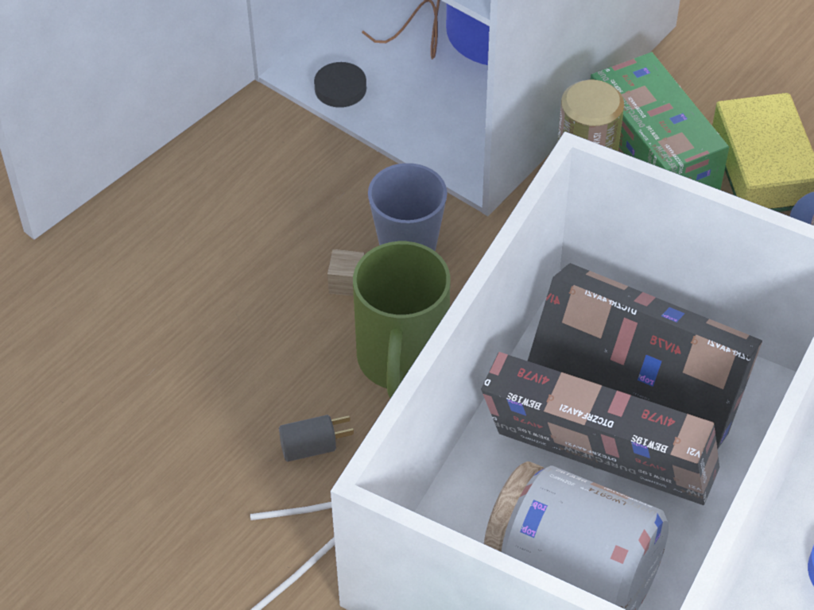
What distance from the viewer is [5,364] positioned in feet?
4.865

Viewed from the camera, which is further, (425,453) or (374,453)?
(425,453)

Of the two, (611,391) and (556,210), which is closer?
(611,391)

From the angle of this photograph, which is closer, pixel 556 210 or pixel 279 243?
pixel 556 210

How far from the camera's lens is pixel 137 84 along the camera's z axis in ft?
5.079

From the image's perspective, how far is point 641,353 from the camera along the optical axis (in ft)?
4.585

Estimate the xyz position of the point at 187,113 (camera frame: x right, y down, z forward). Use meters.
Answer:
(-0.204, -0.178, 1.629)

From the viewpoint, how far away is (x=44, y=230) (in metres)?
1.566

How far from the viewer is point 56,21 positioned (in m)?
1.421

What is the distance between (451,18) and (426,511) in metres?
0.524

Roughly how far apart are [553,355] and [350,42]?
439 mm

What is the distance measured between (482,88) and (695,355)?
1.340 ft

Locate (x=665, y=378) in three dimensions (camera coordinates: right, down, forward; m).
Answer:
(0.206, 0.059, 1.395)

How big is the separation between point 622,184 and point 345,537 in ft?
1.223

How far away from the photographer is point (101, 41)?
1.478 m

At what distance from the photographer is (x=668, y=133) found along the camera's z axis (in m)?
1.538

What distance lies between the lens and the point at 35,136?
4.863 feet
